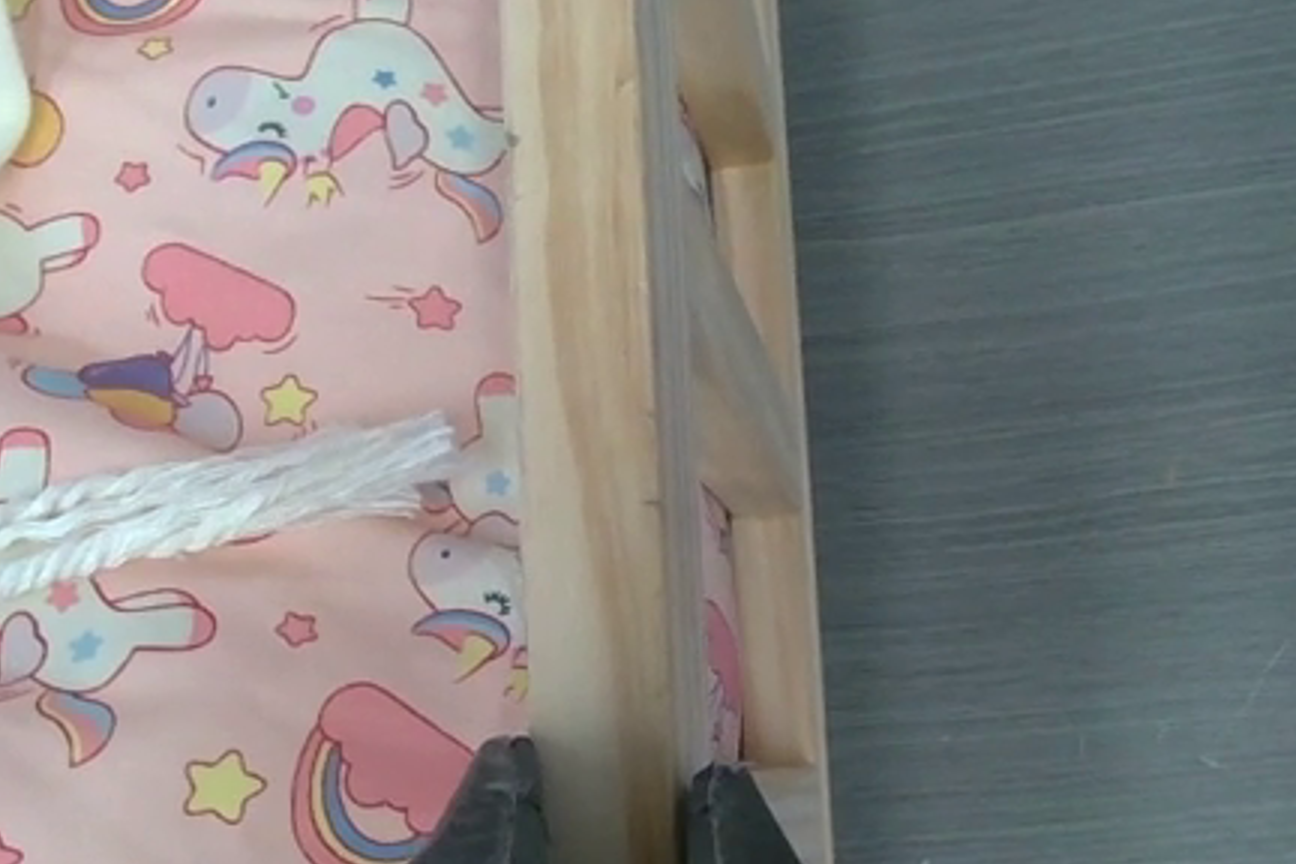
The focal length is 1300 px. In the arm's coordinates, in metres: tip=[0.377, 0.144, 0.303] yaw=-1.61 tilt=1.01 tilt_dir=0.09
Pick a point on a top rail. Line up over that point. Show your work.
Top rail: pixel (577, 337)
Going straight down, the gripper lands at: (789, 781)
Error right in the image ≈ -0.003 m
Error up in the image ≈ 0.047 m
Image right, in the arm's axes = (cos(yaw), sin(yaw)) = (cos(-1.61), sin(-1.61)) = (-0.039, -0.999)
Image up, in the arm's axes = (-sin(yaw), cos(yaw)) = (0.999, -0.039)
Move = error right × image right + error up × image up = -0.003 × (-0.039, -0.999) + 0.047 × (0.999, -0.039) = (0.047, 0.001) m
Goal = tip + move = (0.377, 0.144) + (0.047, 0.001) = (0.424, 0.145) m
Length of the move = √(0.047² + 0.001²) = 0.047 m
Lined up before moving (within 0.02 m)? 0.047 ≥ 0.02, so no
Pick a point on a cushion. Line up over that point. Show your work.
Cushion: pixel (121, 817)
Going straight down, the gripper lands at: (789, 781)
Error right in the image ≈ -0.083 m
Error up in the image ≈ -0.006 m
Image right, in the arm's axes = (cos(yaw), sin(yaw)) = (cos(-1.61), sin(-1.61)) = (-0.039, -0.999)
Image up, in the arm's axes = (-sin(yaw), cos(yaw)) = (0.999, -0.039)
Move = error right × image right + error up × image up = -0.083 × (-0.039, -0.999) + (-0.006) × (0.999, -0.039) = (-0.003, 0.083) m
Goal = tip + move = (0.377, 0.144) + (-0.003, 0.083) = (0.374, 0.227) m
Length of the move = √((-0.003)² + 0.083²) = 0.083 m
Lined up before moving (within 0.02 m)? 0.083 ≥ 0.02, so no
